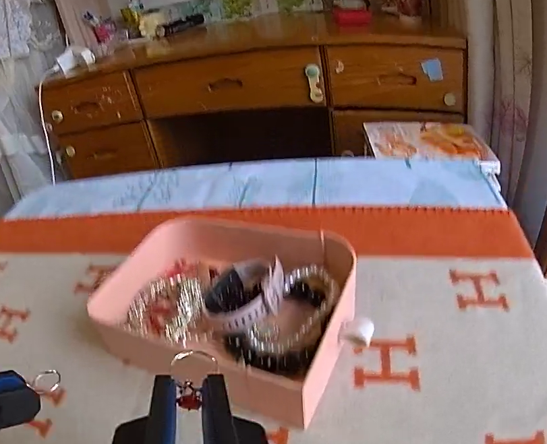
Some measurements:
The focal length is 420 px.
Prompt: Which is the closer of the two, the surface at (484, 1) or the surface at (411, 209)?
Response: surface at (411, 209)

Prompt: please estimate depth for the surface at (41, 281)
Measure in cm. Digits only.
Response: 38.4

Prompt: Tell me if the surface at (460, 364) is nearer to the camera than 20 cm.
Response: no

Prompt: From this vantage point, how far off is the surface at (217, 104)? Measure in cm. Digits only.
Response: 102.5

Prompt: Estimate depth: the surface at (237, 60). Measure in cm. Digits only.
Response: 94.5

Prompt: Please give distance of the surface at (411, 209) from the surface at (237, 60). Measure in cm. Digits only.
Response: 68.9

